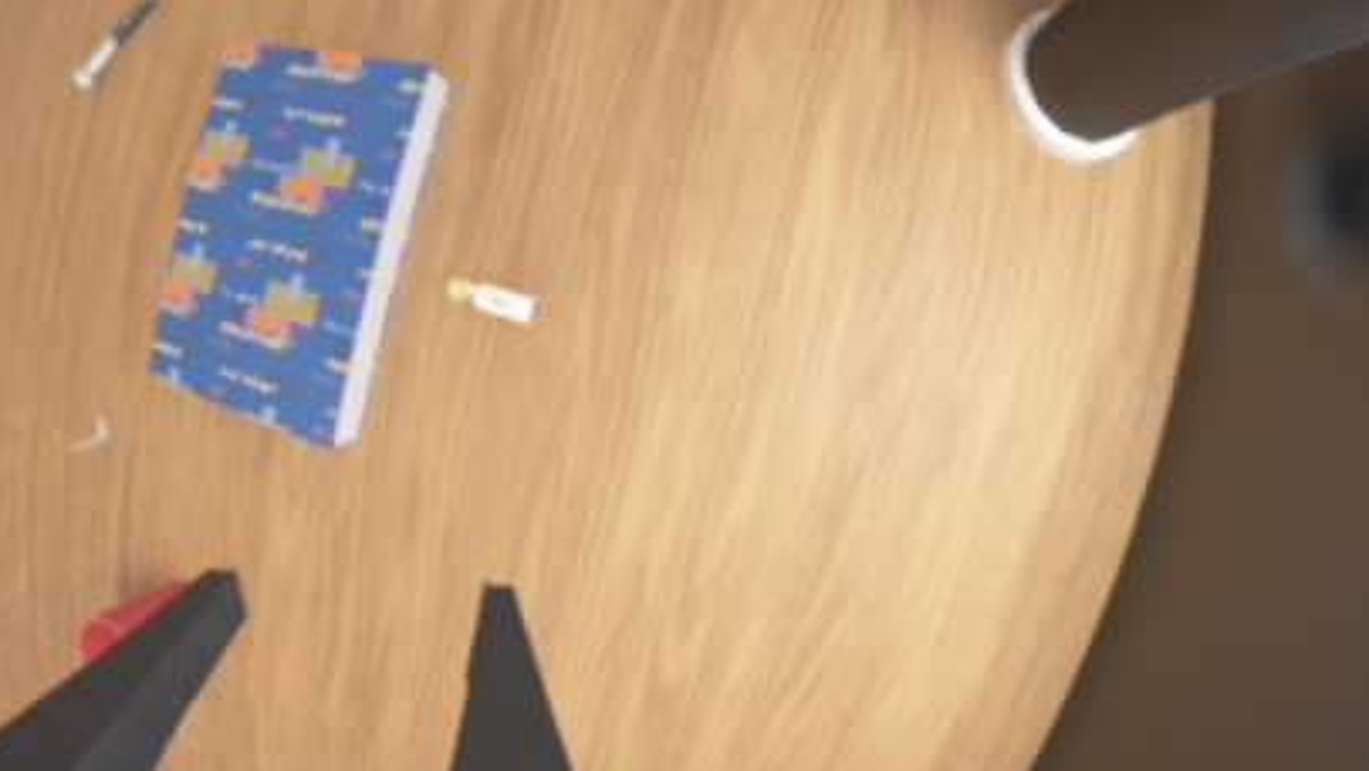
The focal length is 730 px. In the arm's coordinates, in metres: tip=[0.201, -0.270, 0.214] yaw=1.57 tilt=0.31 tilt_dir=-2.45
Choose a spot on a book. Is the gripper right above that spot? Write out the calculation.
Book: pixel (295, 235)
Spot straight below the gripper: (619, 407)
Offset right in the picture ≈ -0.184 m
Offset up in the picture ≈ 0.100 m
Picture right, in the arm's axes = (cos(yaw), sin(yaw)) = (cos(1.57), sin(1.57)) = (0.001, 1.000)
Picture up, in the arm's axes = (-sin(yaw), cos(yaw)) = (-1.000, 0.001)
Move = offset right × picture right + offset up × picture up = -0.184 × (0.001, 1.000) + 0.100 × (-1.000, 0.001) = (-0.100, -0.184) m
New position = tip + move = (0.201, -0.270) + (-0.100, -0.184) = (0.101, -0.454) m
Distance to move = √((-0.100)² + (-0.184)²) = 0.209 m
Lined up (within 0.02 m)? 0.209 ≥ 0.02, so no
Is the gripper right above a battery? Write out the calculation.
Battery: pixel (491, 299)
Spot straight below the gripper: (619, 407)
Offset right in the picture ≈ -0.068 m
Offset up in the picture ≈ 0.060 m
Picture right, in the arm's axes = (cos(yaw), sin(yaw)) = (cos(1.57), sin(1.57)) = (0.001, 1.000)
Picture up, in the arm's axes = (-sin(yaw), cos(yaw)) = (-1.000, 0.001)
Move = offset right × picture right + offset up × picture up = -0.068 × (0.001, 1.000) + 0.060 × (-1.000, 0.001) = (-0.060, -0.068) m
New position = tip + move = (0.201, -0.270) + (-0.060, -0.068) = (0.141, -0.338) m
Distance to move = √((-0.060)² + (-0.068)²) = 0.091 m
Lined up (within 0.02 m)? 0.091 ≥ 0.02, so no
